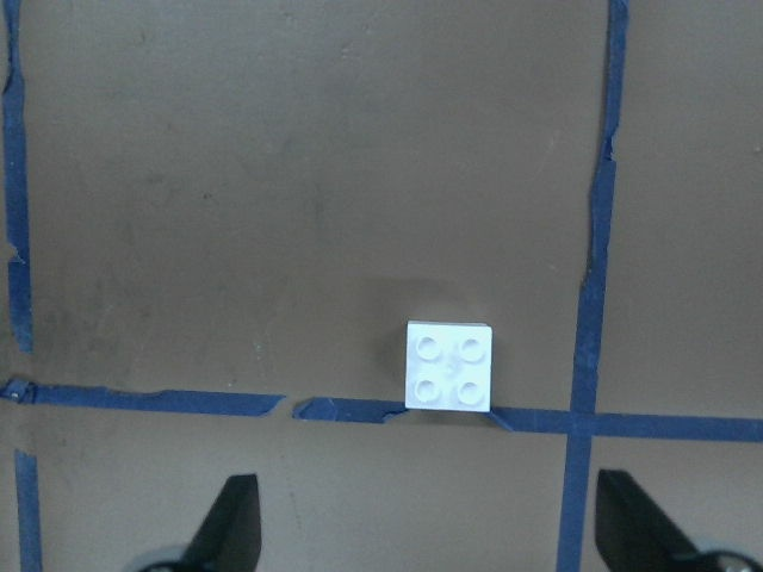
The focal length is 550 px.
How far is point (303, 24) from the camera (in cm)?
21.4
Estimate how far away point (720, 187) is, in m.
0.212
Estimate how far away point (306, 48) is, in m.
0.215
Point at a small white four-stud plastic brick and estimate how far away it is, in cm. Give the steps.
Pixel: (448, 356)
Endpoints: (447, 409), (450, 323)
Size in pixels = sqrt((450 - 447)^2 + (409 - 323)^2) = 86 px
Actual size ≈ 3.2 cm
Depth = focal length * actual size / size in pixels = 550 * 3.2 / 86 = 20.5 cm
